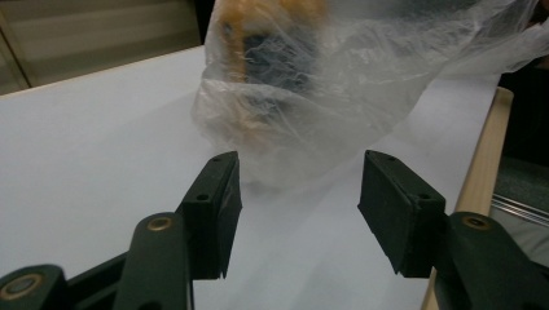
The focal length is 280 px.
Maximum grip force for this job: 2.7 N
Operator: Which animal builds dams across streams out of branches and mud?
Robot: The beaver
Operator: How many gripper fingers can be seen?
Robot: Two
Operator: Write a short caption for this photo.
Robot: A dark two-fingered gripper reaches toward clear plastic wrapping on a white tabletop.
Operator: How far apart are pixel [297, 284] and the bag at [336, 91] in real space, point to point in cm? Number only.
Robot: 13
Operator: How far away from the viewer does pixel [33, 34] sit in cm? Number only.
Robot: 120
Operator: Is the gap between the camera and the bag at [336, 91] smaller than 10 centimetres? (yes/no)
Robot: no
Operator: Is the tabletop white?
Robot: Yes, the surface of the table is white.
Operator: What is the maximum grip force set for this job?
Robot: 2.7 N
